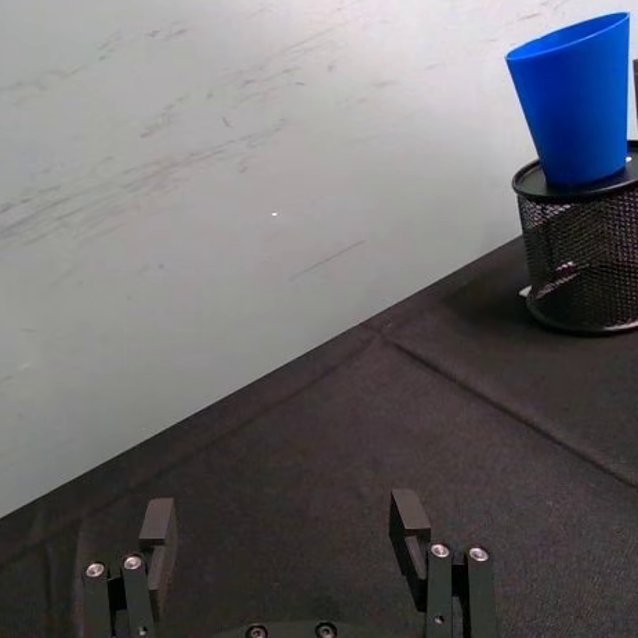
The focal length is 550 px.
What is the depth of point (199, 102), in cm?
63.9
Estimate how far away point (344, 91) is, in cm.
68.5
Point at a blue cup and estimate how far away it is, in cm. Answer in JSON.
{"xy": [568, 72], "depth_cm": 29.5}
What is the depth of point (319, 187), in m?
0.72
